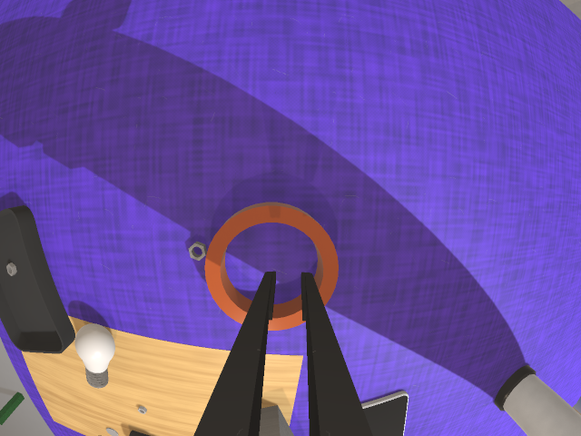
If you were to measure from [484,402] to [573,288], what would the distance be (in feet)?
0.819

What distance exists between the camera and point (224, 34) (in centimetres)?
18.4

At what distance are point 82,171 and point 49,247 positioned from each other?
0.092 m

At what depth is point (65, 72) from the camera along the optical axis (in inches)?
6.78

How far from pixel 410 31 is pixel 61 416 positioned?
2.218 feet

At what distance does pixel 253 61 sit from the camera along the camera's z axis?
19.1 cm

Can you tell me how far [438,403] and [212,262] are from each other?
13.85 inches

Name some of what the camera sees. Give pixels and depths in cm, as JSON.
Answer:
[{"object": "nut", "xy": [194, 254], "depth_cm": 20.9}, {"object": "bulb", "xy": [95, 352], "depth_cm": 18.0}, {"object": "coin", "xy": [112, 431], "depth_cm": 24.0}, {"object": "phone", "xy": [388, 414], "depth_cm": 25.5}, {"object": "tray", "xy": [23, 291], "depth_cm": 19.8}]

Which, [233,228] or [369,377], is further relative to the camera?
[369,377]

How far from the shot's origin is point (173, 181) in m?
0.201

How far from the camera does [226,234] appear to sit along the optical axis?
18.8cm

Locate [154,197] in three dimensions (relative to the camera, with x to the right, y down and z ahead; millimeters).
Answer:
(-110, -17, 202)

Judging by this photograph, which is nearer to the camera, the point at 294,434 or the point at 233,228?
the point at 233,228

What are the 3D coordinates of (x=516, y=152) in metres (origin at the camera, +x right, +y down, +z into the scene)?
(0.250, -0.073, 0.223)

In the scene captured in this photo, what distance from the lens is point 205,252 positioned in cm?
20.8

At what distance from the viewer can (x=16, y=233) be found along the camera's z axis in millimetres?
188

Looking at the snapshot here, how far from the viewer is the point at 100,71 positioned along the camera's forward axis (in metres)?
0.178

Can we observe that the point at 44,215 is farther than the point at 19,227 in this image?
Yes
